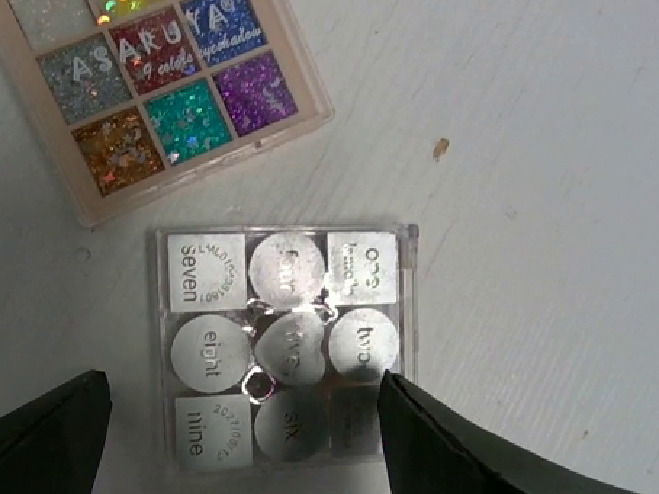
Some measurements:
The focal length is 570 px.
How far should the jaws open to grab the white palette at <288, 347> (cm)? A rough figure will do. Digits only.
7
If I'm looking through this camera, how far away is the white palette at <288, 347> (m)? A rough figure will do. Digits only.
0.15
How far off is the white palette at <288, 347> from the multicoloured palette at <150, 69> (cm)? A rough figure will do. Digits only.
8
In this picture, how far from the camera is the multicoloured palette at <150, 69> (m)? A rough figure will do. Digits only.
0.14
